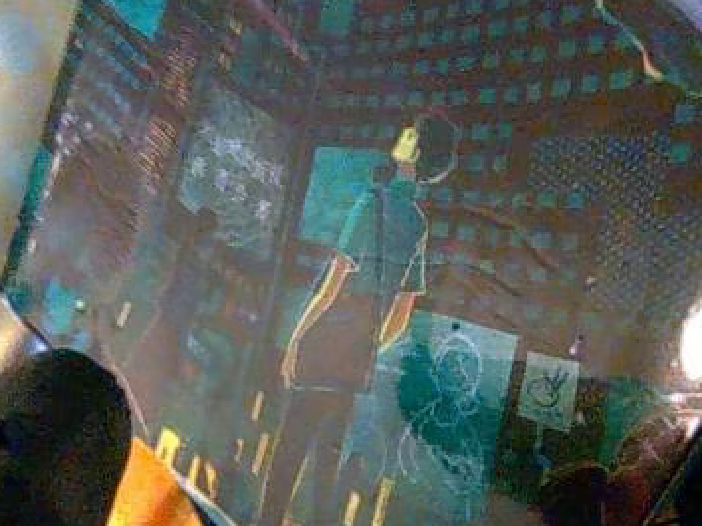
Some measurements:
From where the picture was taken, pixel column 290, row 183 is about 12.8 centimetres away.
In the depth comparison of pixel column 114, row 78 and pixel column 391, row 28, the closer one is pixel column 391, row 28.
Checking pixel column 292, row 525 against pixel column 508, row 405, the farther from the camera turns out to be pixel column 292, row 525.
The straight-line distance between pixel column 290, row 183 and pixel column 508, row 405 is 5.2 centimetres.
